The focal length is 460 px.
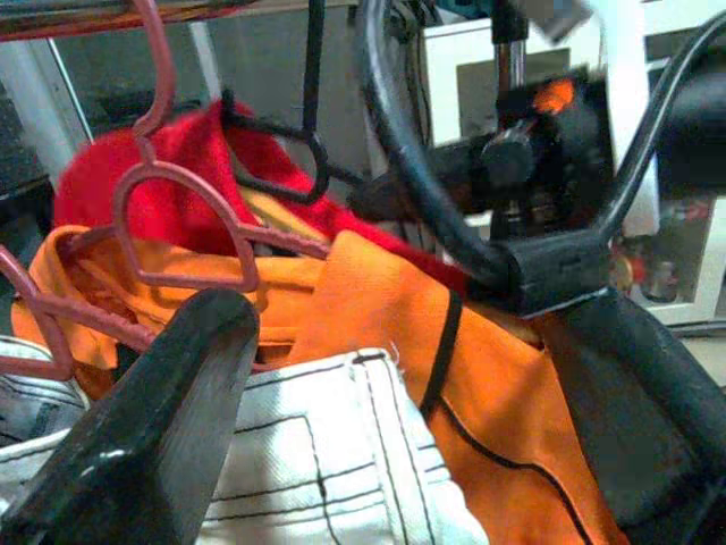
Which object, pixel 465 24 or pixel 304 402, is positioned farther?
pixel 465 24

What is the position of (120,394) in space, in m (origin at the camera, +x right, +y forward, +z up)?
(-0.035, 0.065, -0.017)

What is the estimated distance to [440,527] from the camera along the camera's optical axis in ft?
0.365

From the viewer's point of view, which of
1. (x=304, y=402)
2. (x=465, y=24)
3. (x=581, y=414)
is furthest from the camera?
(x=465, y=24)

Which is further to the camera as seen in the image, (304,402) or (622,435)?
(304,402)

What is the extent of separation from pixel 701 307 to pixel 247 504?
112.6 centimetres

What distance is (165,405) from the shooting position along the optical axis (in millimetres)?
63

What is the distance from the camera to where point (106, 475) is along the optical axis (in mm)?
56

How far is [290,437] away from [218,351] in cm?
4.5

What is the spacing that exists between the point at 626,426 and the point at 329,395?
2.71 inches

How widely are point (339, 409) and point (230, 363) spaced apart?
3.9cm

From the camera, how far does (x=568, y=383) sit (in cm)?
8.7

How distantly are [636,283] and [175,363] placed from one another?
108.4 cm

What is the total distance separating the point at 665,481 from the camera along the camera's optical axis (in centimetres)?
6.3

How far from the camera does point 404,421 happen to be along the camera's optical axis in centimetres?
11.6

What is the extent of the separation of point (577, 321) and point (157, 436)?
0.070 metres

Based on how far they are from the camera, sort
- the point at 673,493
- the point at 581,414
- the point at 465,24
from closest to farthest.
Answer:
1. the point at 673,493
2. the point at 581,414
3. the point at 465,24

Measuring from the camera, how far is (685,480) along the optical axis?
0.060 meters

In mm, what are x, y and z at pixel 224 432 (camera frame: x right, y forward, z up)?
(-27, 88, -30)

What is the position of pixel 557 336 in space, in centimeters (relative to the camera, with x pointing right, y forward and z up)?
(3.7, 8.9, -1.2)

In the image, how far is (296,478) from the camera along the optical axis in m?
0.113

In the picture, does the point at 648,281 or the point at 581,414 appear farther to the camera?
the point at 648,281

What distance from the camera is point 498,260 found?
0.273 ft
